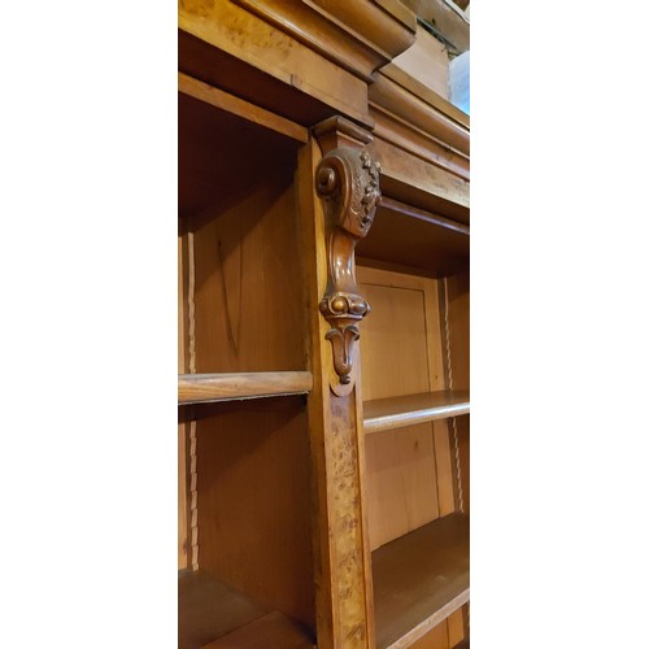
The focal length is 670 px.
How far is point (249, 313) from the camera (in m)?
0.929
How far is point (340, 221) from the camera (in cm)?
81.2
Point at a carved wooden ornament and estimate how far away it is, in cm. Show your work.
Position in the image: (344, 230)
Edge pixels: (342, 393), (347, 147)
Apparent size = √((347 − 342)² + (393 − 147)²) = 246 px
Actual size ≈ 30.0 cm
Distance from the camera = focal length × actual size ÷ apparent size = 670 × 30.0 ÷ 246 = 81.7 cm
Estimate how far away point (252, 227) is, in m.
0.939
